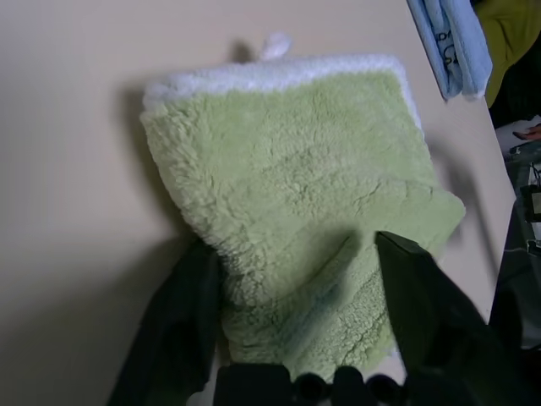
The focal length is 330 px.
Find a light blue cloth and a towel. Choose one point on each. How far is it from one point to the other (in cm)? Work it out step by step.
Light blue cloth: pixel (450, 29), depth ≈ 36.8 cm
Towel: pixel (290, 158), depth ≈ 13.3 cm
Difference in the image plane ≈ 26.3 cm
Depth difference = 36.8 − 13.3 = 23.5 cm
Total distance = √(difference in the image plane² + depth difference²) = √(26.3² + 23.5²) = 35.3 cm
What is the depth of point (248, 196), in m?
0.117
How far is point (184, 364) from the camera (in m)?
0.074
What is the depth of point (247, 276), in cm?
10.2
